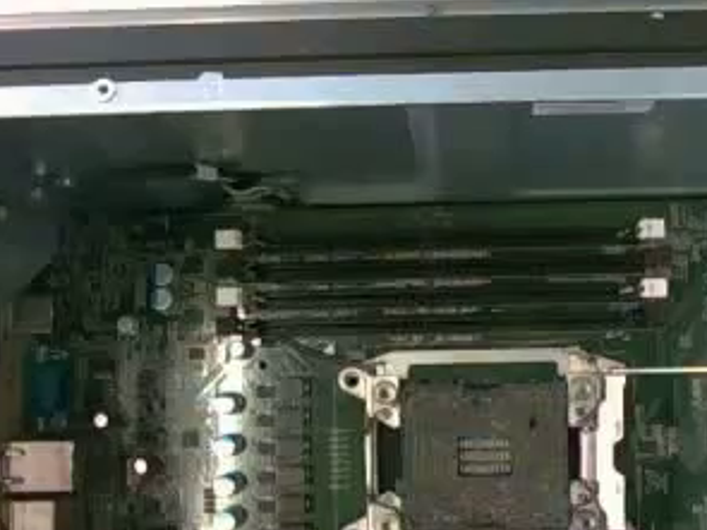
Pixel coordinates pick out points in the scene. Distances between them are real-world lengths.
distance from the spot at x=624, y=423 to the spot at x=614, y=341 is roughly 29 mm
distance from the spot at x=236, y=483 to the spot at x=195, y=125 is roughly 135 mm
distance from the spot at x=231, y=241 to the spot at x=581, y=435 is roughly 140 mm
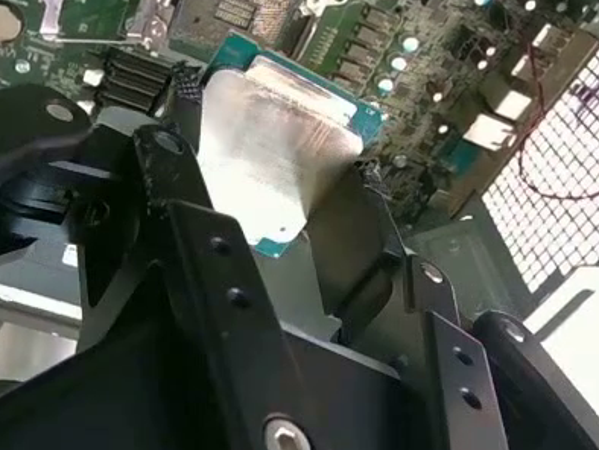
distance from the spot at x=541, y=224 to the spot at x=34, y=225 is roughly 260 mm
distance from the spot at x=484, y=26 to the spot at x=467, y=152 is roughly 74 mm
distance from the spot at x=268, y=37 to the spot at x=104, y=380 is roughly 275 mm
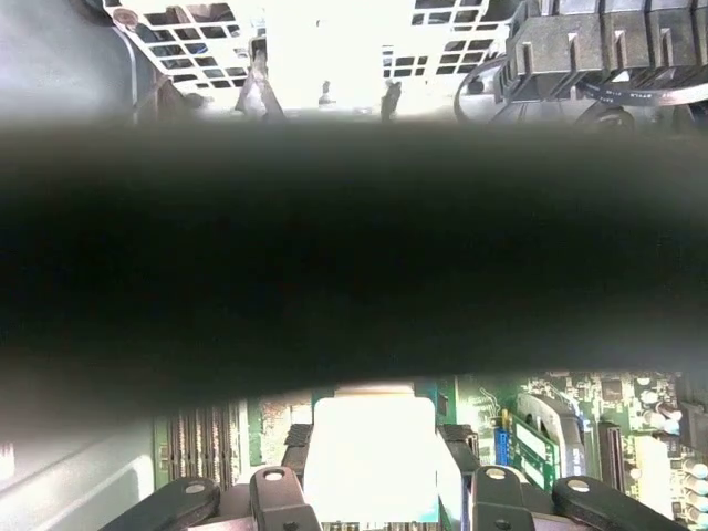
distance from the spot at x=465, y=112 to the spot at x=418, y=478 is roughly 212 mm
distance from the spot at x=578, y=73 to the spot at x=420, y=114 is roughly 106 mm
distance from the spot at x=409, y=45 to the spot at x=560, y=455 is roughly 217 mm
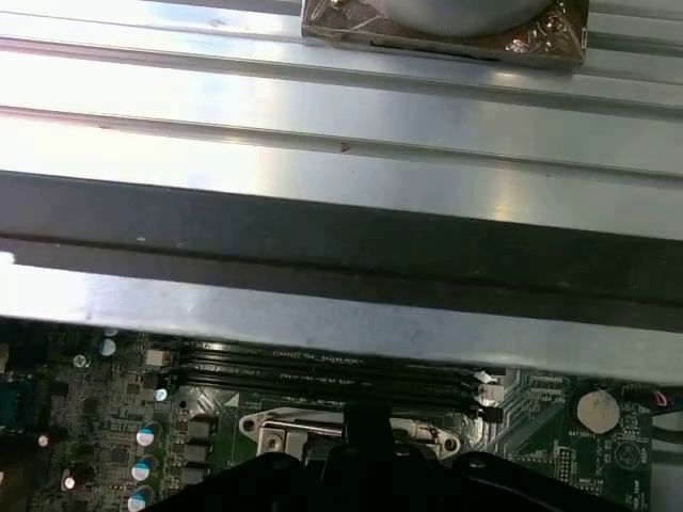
distance from the spot at x=620, y=433 to the spot at x=366, y=92 is roughly 216 mm
distance from the spot at x=115, y=160 to the spot at x=17, y=462 is roughly 149 mm
distance from the spot at x=528, y=171 to the spot at x=458, y=206 is roughly 47 mm
